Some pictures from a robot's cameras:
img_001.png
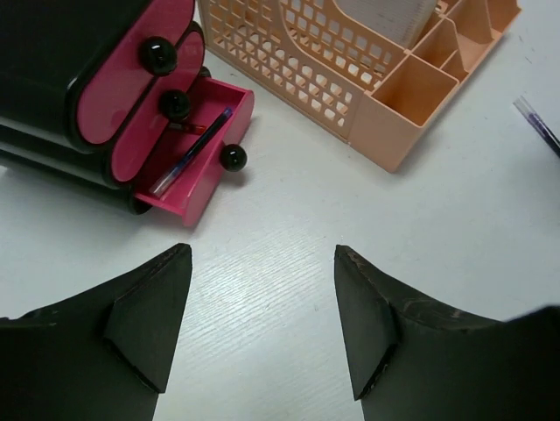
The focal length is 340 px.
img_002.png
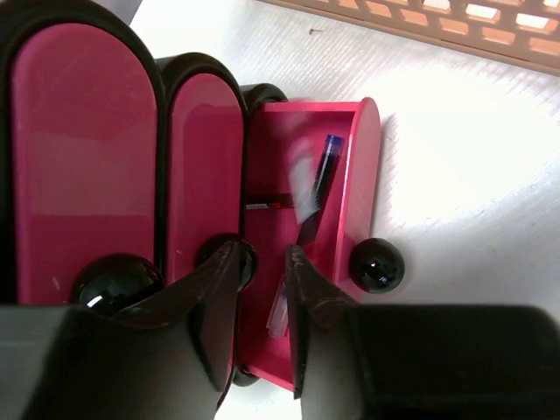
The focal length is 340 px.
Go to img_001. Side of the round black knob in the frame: left.
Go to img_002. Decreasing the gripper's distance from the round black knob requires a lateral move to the right.
